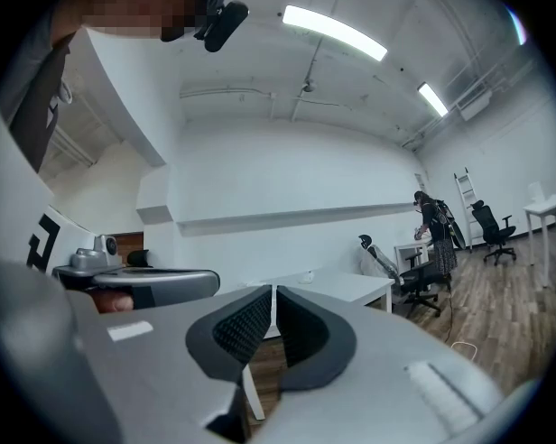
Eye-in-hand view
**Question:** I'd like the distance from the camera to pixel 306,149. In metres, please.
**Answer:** Estimated at 1.80 m.

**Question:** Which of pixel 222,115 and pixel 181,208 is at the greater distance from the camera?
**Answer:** Pixel 222,115 is the farther one.

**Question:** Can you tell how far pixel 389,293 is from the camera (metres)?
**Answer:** Close to 0.64 m.

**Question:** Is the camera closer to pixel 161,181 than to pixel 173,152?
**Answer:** Yep.

